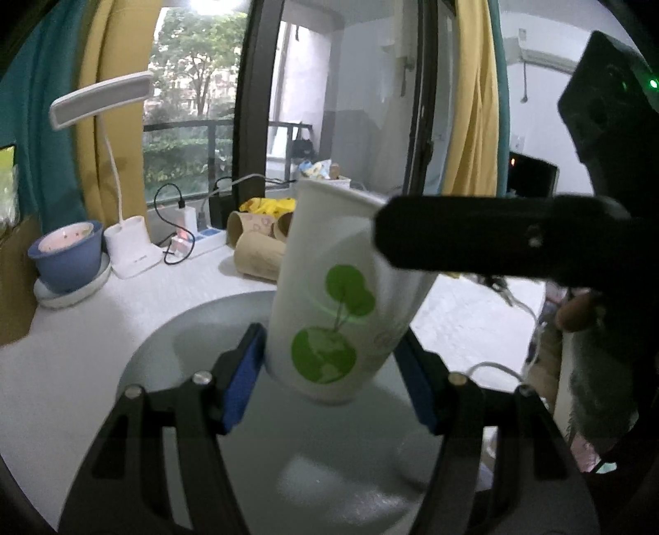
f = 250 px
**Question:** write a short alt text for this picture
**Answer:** a robotic gripper holds a white paper cup with a green plant design above a table near a window.

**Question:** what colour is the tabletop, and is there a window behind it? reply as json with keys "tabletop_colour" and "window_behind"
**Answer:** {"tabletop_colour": "white", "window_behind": true}

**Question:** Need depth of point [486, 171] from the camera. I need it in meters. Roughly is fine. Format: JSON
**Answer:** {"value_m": 0.95}

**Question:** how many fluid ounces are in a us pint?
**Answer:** there are 16 us fluid ounces in a us pint.

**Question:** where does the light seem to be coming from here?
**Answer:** daylight seems to be coming in through the window at the back.

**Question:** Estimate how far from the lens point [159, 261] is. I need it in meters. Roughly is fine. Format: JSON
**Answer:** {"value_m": 0.39}

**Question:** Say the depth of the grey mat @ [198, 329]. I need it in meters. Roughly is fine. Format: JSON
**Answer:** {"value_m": 0.26}

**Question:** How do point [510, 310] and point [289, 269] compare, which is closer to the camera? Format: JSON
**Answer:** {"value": "point [289, 269]"}

